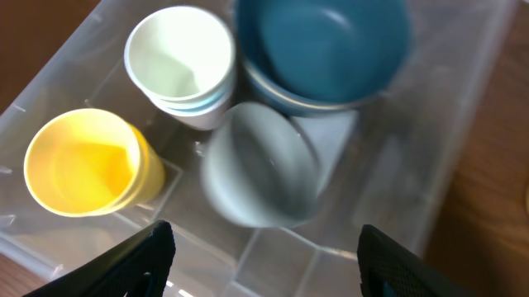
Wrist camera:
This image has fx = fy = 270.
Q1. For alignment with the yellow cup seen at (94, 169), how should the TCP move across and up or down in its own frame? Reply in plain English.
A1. It's 15.5 cm to the left and 4.9 cm down.

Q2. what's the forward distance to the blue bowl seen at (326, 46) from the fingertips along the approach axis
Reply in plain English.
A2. 26.6 cm from the fingertips.

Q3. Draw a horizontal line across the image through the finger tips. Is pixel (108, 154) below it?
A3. No.

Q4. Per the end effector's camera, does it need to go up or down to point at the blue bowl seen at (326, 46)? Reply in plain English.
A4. The answer is up.

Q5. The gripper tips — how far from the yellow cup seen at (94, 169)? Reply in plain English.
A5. Roughly 21.5 cm.

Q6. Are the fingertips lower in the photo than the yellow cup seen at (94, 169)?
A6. Yes.

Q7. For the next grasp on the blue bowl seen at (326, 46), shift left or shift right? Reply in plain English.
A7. Easy: right.

